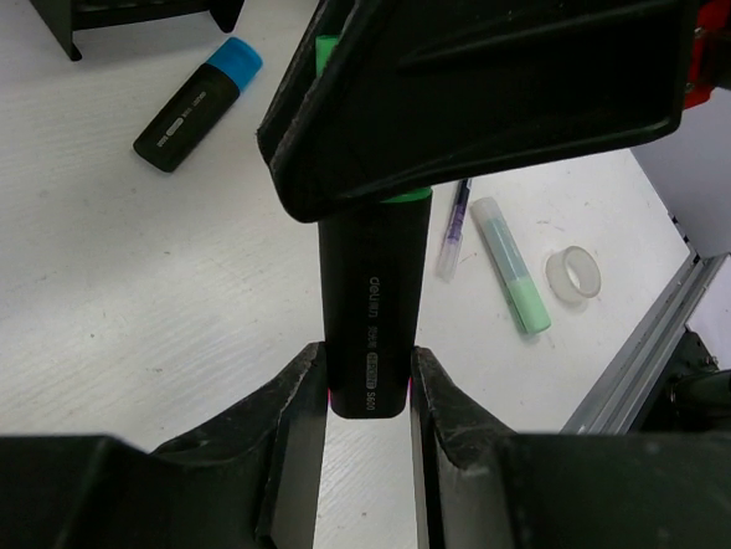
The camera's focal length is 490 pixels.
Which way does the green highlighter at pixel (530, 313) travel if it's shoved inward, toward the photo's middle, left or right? Left.
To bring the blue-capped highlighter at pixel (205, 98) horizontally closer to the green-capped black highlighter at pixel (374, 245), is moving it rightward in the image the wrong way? No.
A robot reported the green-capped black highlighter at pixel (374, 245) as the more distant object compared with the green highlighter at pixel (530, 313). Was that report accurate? No.
